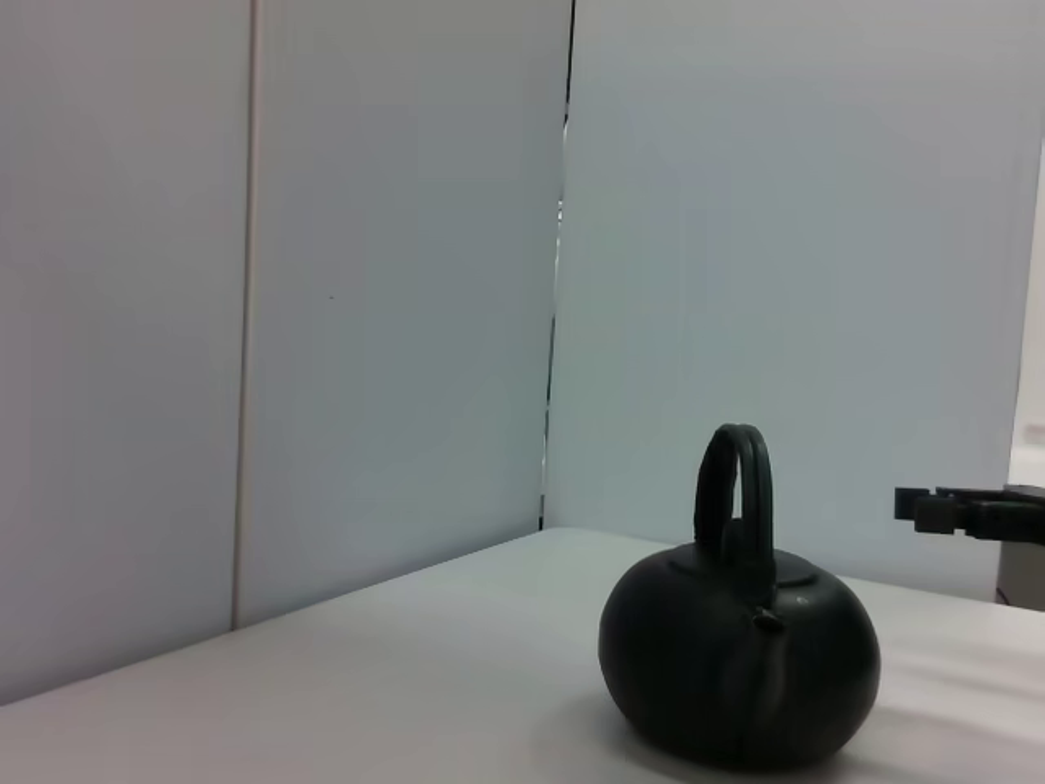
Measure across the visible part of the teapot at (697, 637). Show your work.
Actual span ≈ 11.6 cm
Edges: (609, 690), (817, 566)
Span in pixels = √((817 − 609)² + (690 − 566)²) = 242 px
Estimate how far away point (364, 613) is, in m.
0.666
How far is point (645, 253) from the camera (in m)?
0.910
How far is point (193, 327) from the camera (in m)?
0.575
